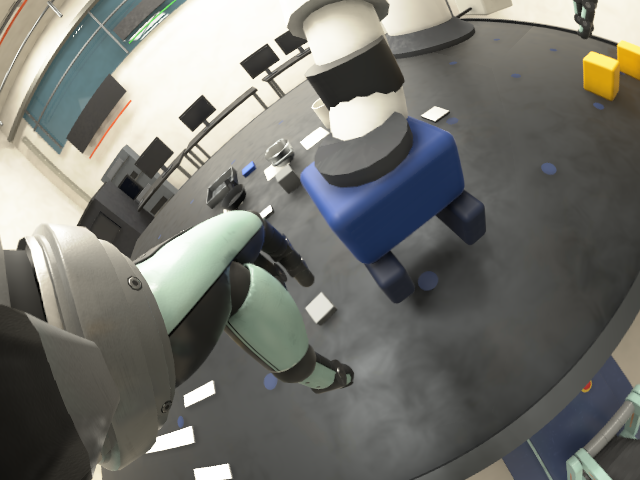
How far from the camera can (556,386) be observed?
6.11 inches

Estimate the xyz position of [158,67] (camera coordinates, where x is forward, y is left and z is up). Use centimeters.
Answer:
(320.9, 294.4, 314.4)

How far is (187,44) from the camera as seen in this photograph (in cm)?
316.4

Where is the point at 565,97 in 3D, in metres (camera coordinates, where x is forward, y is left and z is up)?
(0.327, -0.581, 0.337)

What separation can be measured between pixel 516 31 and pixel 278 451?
1.529m

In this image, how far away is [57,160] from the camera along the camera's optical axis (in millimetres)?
3161

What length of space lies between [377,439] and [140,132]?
5566mm

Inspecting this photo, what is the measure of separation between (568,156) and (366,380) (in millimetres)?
512

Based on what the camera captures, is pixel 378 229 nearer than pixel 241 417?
Yes

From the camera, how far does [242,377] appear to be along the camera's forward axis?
0.413 metres

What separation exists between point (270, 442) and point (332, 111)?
19.05 inches

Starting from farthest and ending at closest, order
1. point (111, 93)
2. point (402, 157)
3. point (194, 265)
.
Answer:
point (111, 93) → point (402, 157) → point (194, 265)

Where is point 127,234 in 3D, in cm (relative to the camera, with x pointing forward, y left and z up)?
(248.1, 234.9, 6.7)

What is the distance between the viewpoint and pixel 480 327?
0.261m

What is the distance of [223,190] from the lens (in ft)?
3.005

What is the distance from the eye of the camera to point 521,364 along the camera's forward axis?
0.673ft

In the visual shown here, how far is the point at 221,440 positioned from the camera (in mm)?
347

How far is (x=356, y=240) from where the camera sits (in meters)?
0.246

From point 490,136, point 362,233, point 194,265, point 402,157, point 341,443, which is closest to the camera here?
point 194,265

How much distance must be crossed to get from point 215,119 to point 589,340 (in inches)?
141.99

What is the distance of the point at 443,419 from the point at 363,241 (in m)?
0.235

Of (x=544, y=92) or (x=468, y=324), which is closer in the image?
(x=468, y=324)

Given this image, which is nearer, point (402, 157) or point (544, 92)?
point (402, 157)
